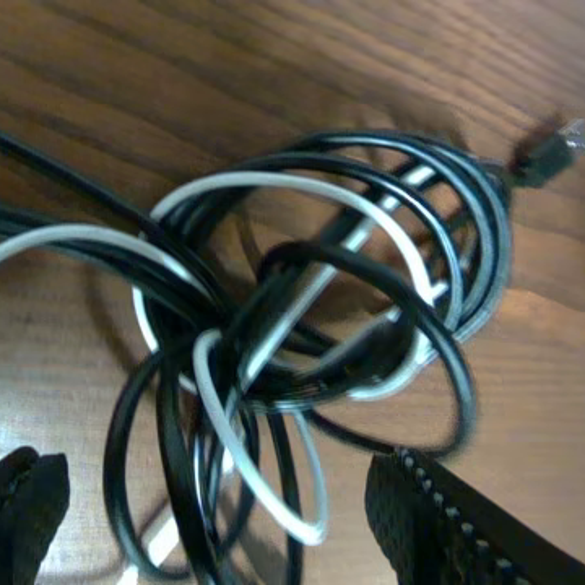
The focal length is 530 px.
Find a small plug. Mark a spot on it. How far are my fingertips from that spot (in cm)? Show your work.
Where the fingertips would meet: pixel (214, 480), depth ≈ 9.5 cm
Small plug: pixel (546, 153), depth ≈ 20.4 cm
Forward = object depth - fingertip depth = 20.4 - 9.5 = 10.9 cm
Right of the fingertips ≈ 12.8 cm
Down from the fingertips ≈ -8.9 cm
Total distance = √(forward² + right² + down²) = √(10.9² + 12.8² + (-8.9)²) = 19.0 cm
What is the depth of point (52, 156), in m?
0.134
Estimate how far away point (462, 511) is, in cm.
7.1
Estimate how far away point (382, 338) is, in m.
0.134
